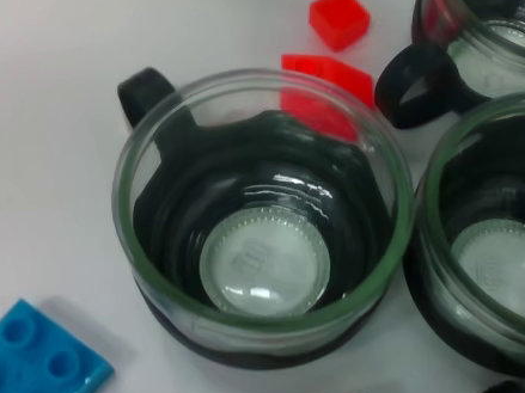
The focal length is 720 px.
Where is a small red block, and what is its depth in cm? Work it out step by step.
Pixel: (339, 18)
Edges: (318, 34), (358, 2)
Size in the image = √((358 - 318)² + (34 - 2)²) = 51 px
True size ≈ 1.8 cm
Depth = focal length · true size / size in the image = 720 · 1.8 / 51 = 25.4 cm
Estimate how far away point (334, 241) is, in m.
0.23
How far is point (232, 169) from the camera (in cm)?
22.1
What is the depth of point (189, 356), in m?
0.21
